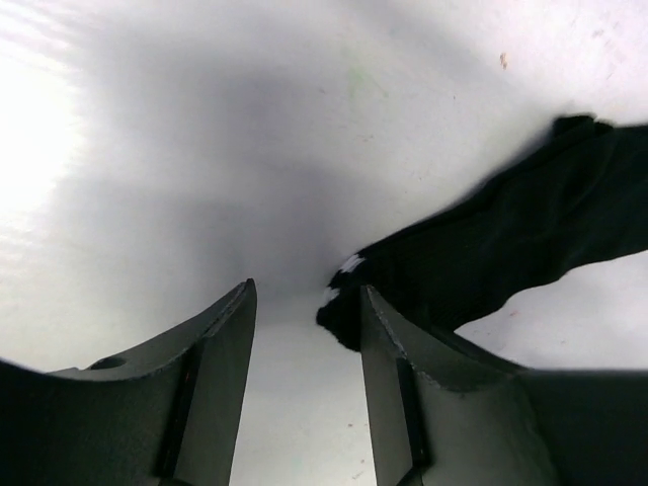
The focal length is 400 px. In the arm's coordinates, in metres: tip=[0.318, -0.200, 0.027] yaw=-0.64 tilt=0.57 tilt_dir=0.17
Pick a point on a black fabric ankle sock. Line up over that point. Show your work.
Black fabric ankle sock: at (565, 210)
Going straight down, the gripper lands at: (290, 269)
Error right in the image: about 0.138 m
Error up in the image: about 0.012 m
Image right, in the arm's axes = (cos(yaw), sin(yaw)) = (cos(-0.64), sin(-0.64)) = (0.802, -0.597)
Image up, in the arm's axes = (-sin(yaw), cos(yaw)) = (0.597, 0.802)
Move = error right * image right + error up * image up = 0.138 * (0.802, -0.597) + 0.012 * (0.597, 0.802) = (0.118, -0.073) m
Goal = tip + move = (0.318, -0.200) + (0.118, -0.073) = (0.436, -0.273) m
Length of the move = sqrt(0.118^2 + (-0.073)^2) = 0.139 m
Lined up to begin with (within 0.02 m)? 0.139 >= 0.02, so no
